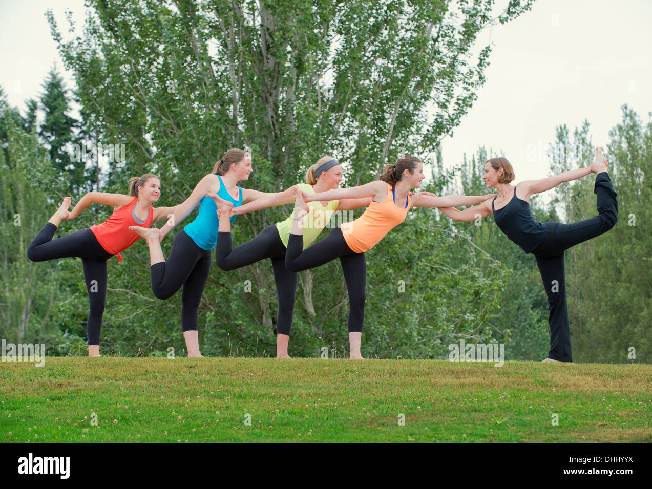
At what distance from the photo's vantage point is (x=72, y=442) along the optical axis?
5220 millimetres

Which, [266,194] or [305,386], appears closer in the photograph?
[305,386]

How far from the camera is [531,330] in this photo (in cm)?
3570

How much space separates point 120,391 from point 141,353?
10.9 m

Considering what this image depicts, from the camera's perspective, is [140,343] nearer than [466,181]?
Yes

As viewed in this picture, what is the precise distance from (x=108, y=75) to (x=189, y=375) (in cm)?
1304

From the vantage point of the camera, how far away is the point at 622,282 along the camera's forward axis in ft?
96.8

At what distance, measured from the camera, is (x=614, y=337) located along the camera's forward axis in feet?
96.9

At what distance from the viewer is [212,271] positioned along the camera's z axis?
17.1 m

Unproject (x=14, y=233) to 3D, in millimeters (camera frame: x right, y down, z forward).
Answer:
(-17267, -596, 35229)

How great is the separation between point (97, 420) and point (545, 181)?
19.9 ft

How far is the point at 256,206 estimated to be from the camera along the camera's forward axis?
8.45m

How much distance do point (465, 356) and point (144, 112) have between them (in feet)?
36.0

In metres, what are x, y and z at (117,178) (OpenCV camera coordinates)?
(-5.61, -1.78, 17.10)

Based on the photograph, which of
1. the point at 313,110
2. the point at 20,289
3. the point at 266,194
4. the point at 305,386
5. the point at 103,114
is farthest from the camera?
the point at 20,289

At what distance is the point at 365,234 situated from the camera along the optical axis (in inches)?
325

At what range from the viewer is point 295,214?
8.08 metres

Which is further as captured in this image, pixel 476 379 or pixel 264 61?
pixel 264 61

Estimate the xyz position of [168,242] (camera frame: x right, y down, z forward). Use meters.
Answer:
(-3.83, -0.04, 15.45)

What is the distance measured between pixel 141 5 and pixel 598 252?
23.4 meters

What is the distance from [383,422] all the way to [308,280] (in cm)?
1066

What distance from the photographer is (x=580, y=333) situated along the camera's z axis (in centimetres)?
3292

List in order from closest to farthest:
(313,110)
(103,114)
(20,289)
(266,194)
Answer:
1. (266,194)
2. (313,110)
3. (103,114)
4. (20,289)
